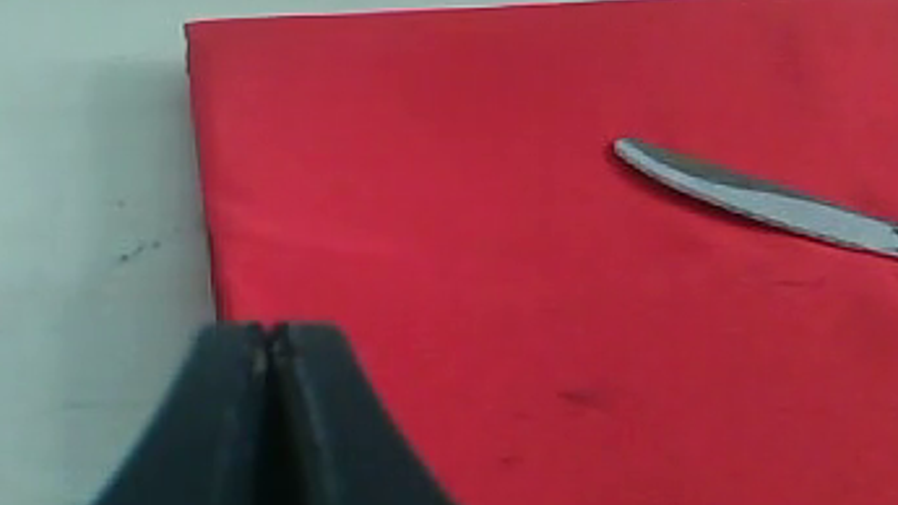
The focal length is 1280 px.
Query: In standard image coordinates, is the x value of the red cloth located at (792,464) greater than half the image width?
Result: Yes.
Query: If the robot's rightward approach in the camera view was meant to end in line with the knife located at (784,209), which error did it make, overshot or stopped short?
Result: Stopped short.
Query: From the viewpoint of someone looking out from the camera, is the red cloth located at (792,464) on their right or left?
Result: Right.
